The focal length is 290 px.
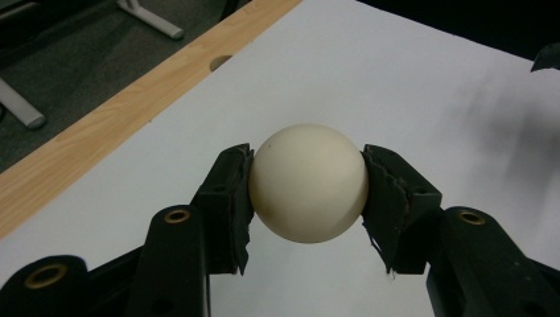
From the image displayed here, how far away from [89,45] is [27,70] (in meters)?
0.292

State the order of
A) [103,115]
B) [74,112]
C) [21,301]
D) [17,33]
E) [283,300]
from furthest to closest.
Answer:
[17,33] → [74,112] → [103,115] → [283,300] → [21,301]

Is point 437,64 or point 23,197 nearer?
point 23,197

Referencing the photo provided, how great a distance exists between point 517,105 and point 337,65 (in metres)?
0.242

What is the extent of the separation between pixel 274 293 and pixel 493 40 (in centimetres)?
59.5

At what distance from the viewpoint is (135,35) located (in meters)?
1.496

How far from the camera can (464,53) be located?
43.2cm

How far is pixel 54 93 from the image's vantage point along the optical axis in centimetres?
126.3

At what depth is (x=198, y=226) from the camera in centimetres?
6.8

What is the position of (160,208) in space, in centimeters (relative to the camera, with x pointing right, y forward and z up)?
(-12.1, 28.8, -4.9)

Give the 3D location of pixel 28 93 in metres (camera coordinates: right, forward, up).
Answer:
(-1.116, 1.261, 0.293)

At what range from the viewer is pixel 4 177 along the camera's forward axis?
329mm

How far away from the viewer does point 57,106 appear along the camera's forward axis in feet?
4.009

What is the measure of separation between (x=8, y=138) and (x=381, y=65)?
4.646 feet

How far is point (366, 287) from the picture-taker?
0.250 meters

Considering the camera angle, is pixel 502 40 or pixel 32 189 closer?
pixel 32 189

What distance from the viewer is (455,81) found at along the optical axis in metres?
0.398
